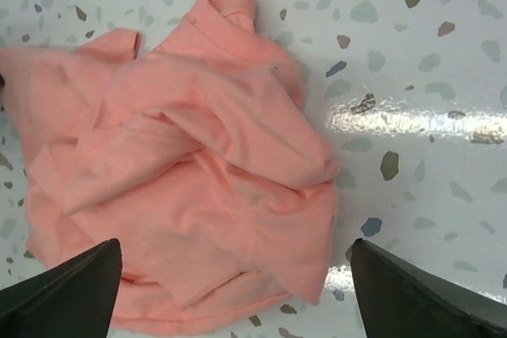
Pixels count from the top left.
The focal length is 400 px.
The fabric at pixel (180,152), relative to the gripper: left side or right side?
Left
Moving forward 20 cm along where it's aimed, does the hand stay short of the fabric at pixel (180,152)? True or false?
False
